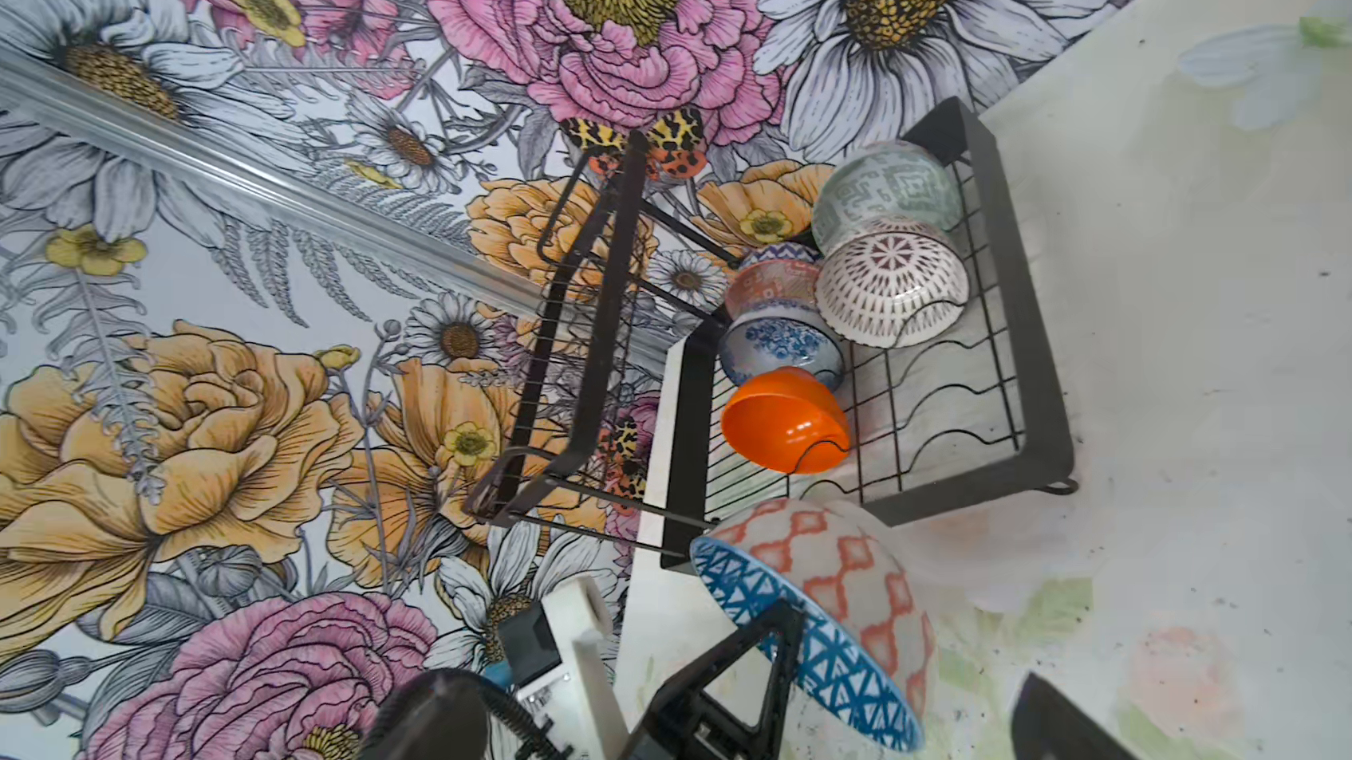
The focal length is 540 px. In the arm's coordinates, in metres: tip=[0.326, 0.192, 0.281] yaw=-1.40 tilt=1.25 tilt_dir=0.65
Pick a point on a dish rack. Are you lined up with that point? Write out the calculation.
Dish rack: pixel (954, 405)
Spot straight below the gripper: (1261, 731)
Gap right in the picture: about -0.097 m
Gap up in the picture: about 0.189 m
Picture right, in the arm's axes = (cos(yaw), sin(yaw)) = (cos(-1.40), sin(-1.40)) = (0.170, -0.985)
Picture up, in the arm's axes = (-sin(yaw), cos(yaw)) = (0.985, 0.170)
Move = gap right * picture right + gap up * picture up = -0.097 * (0.170, -0.985) + 0.189 * (0.985, 0.170) = (0.170, 0.128) m
New position = tip + move = (0.326, 0.192) + (0.170, 0.128) = (0.496, 0.320) m
Length of the move = sqrt(0.170^2 + 0.128^2) = 0.213 m
Lined up (within 0.02 m)? 0.213 >= 0.02, so no
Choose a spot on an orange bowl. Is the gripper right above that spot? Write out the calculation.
Orange bowl: pixel (784, 419)
Spot straight below the gripper: (1261, 731)
Gap right in the picture: about -0.234 m
Gap up in the picture: about 0.224 m
Picture right, in the arm's axes = (cos(yaw), sin(yaw)) = (cos(-1.40), sin(-1.40)) = (0.170, -0.985)
Picture up, in the arm's axes = (-sin(yaw), cos(yaw)) = (0.985, 0.170)
Move = gap right * picture right + gap up * picture up = -0.234 * (0.170, -0.985) + 0.224 * (0.985, 0.170) = (0.181, 0.269) m
New position = tip + move = (0.326, 0.192) + (0.181, 0.269) = (0.507, 0.461) m
Length of the move = sqrt(0.181^2 + 0.269^2) = 0.324 m
Lined up (within 0.02 m)? 0.324 >= 0.02, so no
